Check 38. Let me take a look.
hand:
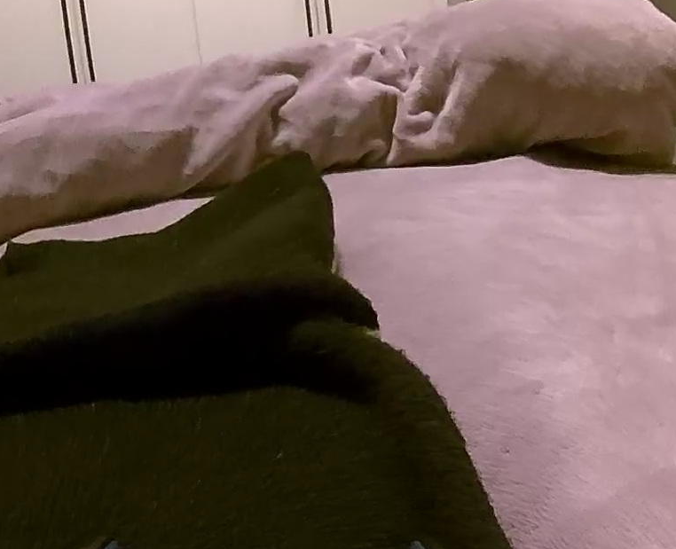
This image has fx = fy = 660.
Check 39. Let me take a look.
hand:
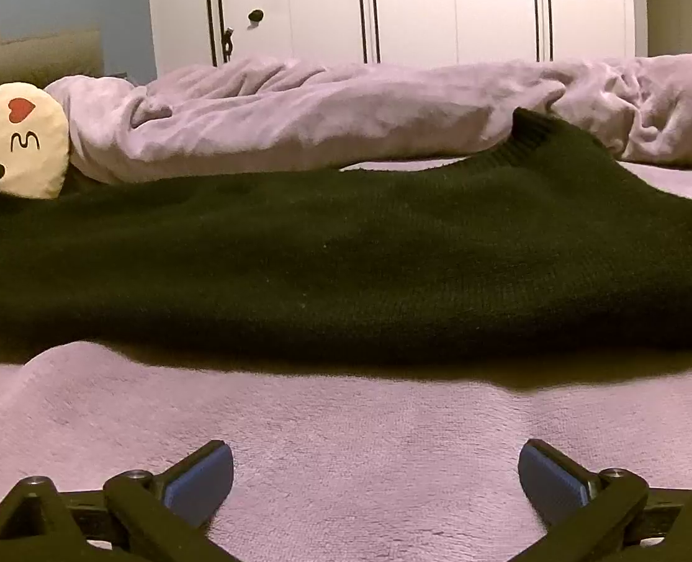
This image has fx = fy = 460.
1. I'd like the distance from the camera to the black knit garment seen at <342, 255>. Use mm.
196 millimetres.
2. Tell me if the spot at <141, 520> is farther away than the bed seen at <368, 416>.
No.
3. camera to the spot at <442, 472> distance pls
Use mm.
129 millimetres.
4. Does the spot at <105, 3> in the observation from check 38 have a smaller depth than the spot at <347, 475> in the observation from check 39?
No.
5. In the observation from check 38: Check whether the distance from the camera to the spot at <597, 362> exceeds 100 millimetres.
Yes.
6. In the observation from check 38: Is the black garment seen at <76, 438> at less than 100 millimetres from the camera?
No.
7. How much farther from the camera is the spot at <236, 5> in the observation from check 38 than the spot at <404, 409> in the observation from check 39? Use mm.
1911 millimetres.
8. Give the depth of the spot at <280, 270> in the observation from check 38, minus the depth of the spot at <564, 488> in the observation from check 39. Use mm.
142 millimetres.
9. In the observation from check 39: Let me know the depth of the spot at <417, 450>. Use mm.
140 millimetres.
